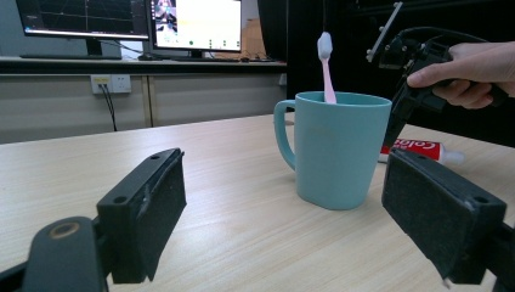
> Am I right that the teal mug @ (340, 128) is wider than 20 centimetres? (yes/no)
no
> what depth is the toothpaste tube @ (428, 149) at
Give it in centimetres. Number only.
33.4
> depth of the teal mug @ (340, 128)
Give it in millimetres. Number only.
215
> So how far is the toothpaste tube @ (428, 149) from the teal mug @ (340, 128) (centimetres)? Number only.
19.1
